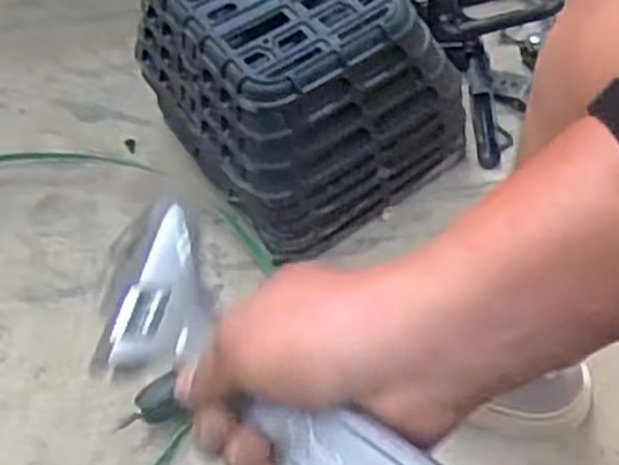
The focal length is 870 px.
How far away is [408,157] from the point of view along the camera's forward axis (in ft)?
3.070

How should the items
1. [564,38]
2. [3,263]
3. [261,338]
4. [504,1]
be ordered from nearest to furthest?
[261,338] → [564,38] → [3,263] → [504,1]

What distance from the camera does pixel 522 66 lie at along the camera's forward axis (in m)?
1.083

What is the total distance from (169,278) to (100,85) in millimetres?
748

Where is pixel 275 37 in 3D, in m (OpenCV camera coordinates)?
(-0.031, -0.188, 0.854)

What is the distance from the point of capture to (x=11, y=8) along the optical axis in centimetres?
130.9

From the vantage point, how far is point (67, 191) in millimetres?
1063

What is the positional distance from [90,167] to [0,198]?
114 mm

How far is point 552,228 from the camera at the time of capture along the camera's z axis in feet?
0.968

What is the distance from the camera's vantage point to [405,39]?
843 millimetres

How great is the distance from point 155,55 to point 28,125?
255 millimetres

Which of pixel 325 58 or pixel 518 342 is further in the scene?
pixel 325 58

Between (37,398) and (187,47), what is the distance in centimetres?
37.9

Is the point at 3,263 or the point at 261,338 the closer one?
the point at 261,338

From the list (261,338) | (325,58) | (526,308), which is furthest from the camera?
(325,58)

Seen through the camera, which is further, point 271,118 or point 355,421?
point 271,118

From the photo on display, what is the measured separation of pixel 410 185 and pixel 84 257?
0.363 meters

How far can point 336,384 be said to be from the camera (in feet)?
1.049

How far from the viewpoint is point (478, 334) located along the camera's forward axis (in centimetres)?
30.3

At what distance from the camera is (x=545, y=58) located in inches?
17.05

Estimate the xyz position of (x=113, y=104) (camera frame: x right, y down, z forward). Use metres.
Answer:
(-0.239, -0.161, 1.139)

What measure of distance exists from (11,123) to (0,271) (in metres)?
0.219

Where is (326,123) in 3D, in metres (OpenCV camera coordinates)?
(0.018, -0.105, 0.847)
